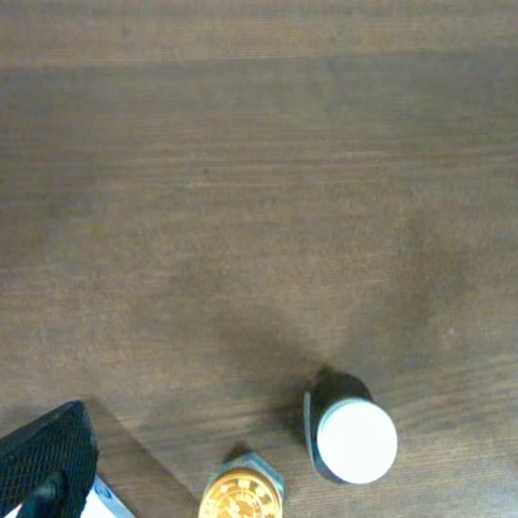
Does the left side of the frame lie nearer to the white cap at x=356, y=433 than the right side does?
No
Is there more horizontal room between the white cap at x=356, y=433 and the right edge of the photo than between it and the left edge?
No
